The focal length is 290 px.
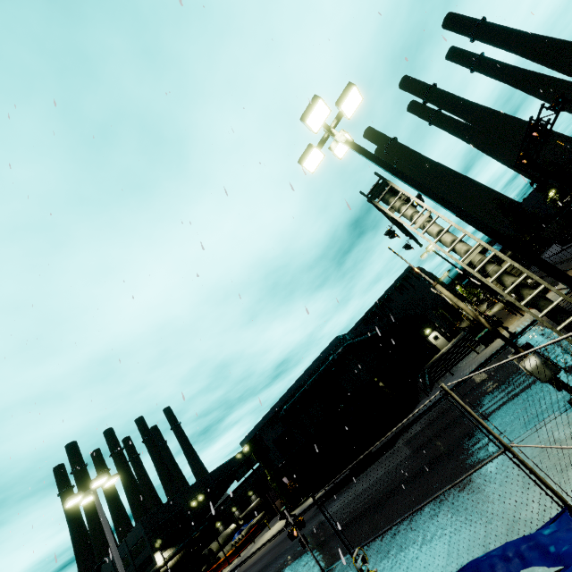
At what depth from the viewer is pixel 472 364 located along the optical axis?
25047 millimetres

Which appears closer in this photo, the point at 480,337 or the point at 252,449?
the point at 480,337

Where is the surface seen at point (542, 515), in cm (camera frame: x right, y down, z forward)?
(551, 492, 613)

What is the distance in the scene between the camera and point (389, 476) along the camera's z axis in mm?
17984

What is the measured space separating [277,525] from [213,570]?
18823mm

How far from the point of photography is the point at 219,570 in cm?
4378

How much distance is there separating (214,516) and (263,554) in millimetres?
34767

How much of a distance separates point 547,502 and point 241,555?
48.6m

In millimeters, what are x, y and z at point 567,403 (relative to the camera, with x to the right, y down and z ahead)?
(8658, 3609, 8781)

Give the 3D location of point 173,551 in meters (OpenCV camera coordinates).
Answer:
(-20.55, 48.72, 52.41)

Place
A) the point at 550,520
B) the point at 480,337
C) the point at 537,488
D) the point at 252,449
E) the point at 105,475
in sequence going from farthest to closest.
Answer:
1. the point at 252,449
2. the point at 480,337
3. the point at 105,475
4. the point at 537,488
5. the point at 550,520

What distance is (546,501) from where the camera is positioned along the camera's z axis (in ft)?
20.9

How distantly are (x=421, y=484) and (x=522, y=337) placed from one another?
46.9ft

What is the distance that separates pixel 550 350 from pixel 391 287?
45410 millimetres

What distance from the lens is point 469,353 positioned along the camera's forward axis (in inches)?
1219

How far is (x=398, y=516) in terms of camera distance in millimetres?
12352

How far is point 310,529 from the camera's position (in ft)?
74.2

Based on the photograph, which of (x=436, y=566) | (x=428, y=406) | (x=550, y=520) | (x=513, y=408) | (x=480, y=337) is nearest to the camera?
(x=550, y=520)

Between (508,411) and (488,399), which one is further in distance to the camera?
(488,399)

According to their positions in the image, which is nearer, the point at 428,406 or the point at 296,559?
the point at 296,559

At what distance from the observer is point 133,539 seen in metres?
55.3

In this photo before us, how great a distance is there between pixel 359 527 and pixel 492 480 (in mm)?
9358

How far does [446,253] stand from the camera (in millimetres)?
8781
